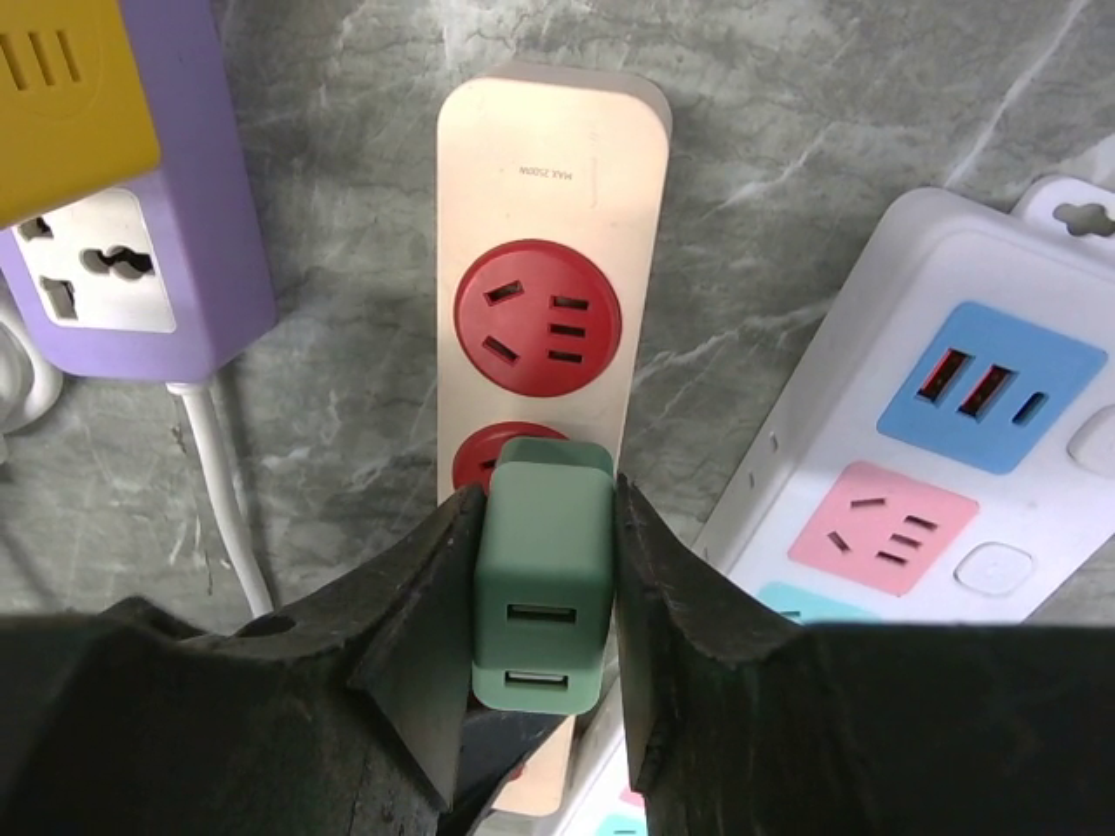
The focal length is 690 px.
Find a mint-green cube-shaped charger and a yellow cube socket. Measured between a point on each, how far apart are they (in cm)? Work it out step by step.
Mint-green cube-shaped charger: at (544, 566), depth ~ 12.4 cm
Yellow cube socket: at (75, 117), depth ~ 11.7 cm
Difference in the image plane ~ 11.3 cm
Depth difference = 12.4 - 11.7 = 0.7 cm
Total distance = sqrt(difference in the image plane**2 + depth difference**2) = sqrt(11.3**2 + 0.7**2) = 11.3 cm
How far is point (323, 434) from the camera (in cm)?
21.1
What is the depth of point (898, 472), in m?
0.157
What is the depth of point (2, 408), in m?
0.200
